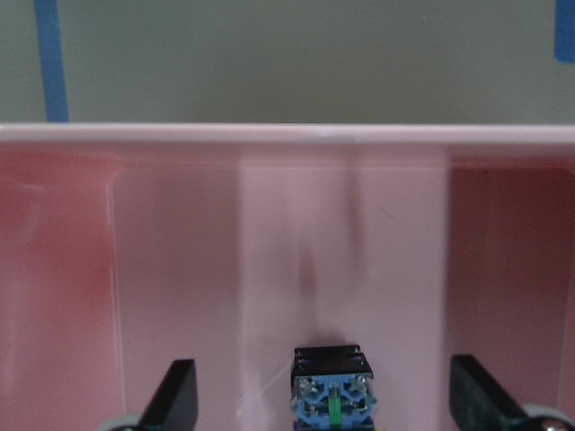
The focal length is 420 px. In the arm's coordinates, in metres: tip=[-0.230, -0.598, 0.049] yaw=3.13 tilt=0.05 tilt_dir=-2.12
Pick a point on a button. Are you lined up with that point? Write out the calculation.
Button: at (331, 395)
Going straight down, the gripper lands at: (312, 332)
Offset right in the image ≈ 0.005 m
Offset up in the image ≈ -0.018 m
Image right, in the arm's axes = (cos(yaw), sin(yaw)) = (cos(3.13), sin(3.13)) = (-1.000, 0.012)
Image up, in the arm's axes = (-sin(yaw), cos(yaw)) = (-0.012, -1.000)
Move = offset right · image right + offset up · image up = 0.005 · (-1.000, 0.012) + (-0.018) · (-0.012, -1.000) = (-0.005, 0.018) m
Goal = tip + move = (-0.230, -0.598) + (-0.005, 0.018) = (-0.235, -0.580) m
Length of the move = √((-0.005)² + 0.018²) = 0.019 m
Lined up (within 0.02 m)? 0.019 < 0.02, so yes
